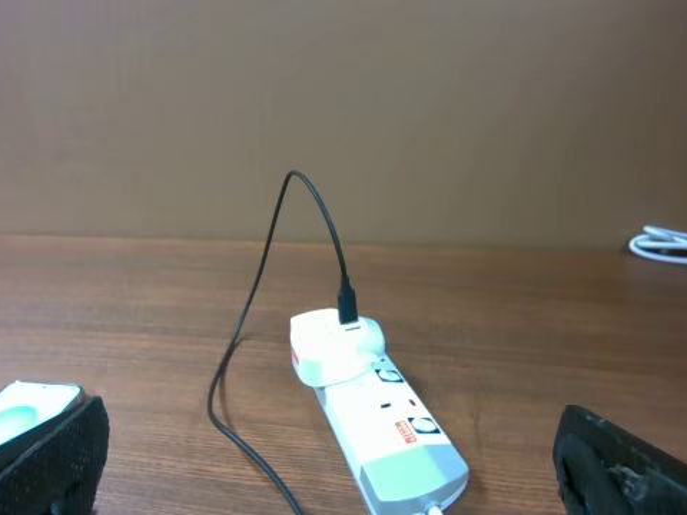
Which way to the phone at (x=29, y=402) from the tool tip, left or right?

left

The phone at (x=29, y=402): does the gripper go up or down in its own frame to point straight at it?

down

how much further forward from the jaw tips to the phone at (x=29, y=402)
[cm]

20.4

